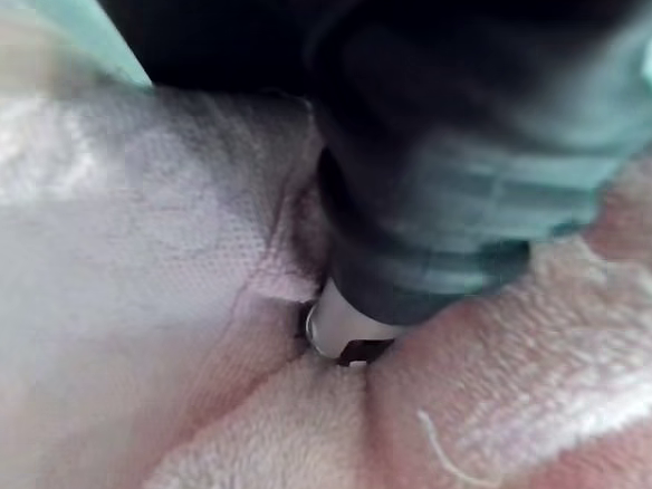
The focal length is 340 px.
Q: Looking at this photo, what's the depth of the point at <375, 213>?
A) 6.8 cm
B) 3.9 cm
A: A
Q: Next, the distance between the point at <320, 131> and the point at <509, 51>.
A) 3.8 cm
B) 7.6 cm
C) 15.0 cm
A: A
Q: Which of these is closer to the viewer: the point at <355, 151> or the point at <75, 20>?
A) the point at <355, 151>
B) the point at <75, 20>
A: A
Q: Is the point at <509, 51> nearer than 2 cm to the camera or not?
A) Yes
B) No
A: B
Q: how far away is the point at <320, 131> from the camera in this shot
A) 3.3 cm
B) 7.1 cm
C) 33.9 cm
D) 15.6 cm
A: B
Q: What's the depth of the point at <492, 485> in this frame?
A) 7.2 cm
B) 10.5 cm
A: A
